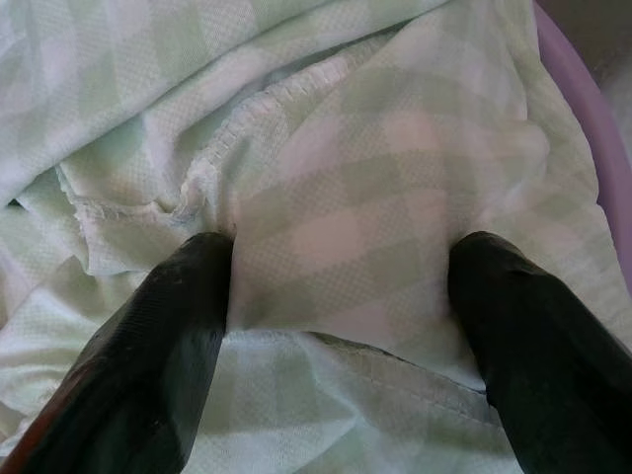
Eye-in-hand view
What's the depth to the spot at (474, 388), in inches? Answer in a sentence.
Relative to the camera, the spot at (474, 388) sits at a depth of 3.4 in.
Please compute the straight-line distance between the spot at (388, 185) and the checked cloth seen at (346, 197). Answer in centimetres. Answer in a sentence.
The distance of the spot at (388, 185) from the checked cloth seen at (346, 197) is about 1.0 cm.
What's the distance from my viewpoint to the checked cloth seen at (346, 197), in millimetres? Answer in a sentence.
The camera sees the checked cloth seen at (346, 197) at a depth of 85 mm.
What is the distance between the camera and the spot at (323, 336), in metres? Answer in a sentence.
The spot at (323, 336) has a depth from the camera of 0.088 m.
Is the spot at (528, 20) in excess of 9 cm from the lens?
yes
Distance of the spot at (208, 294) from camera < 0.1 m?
yes
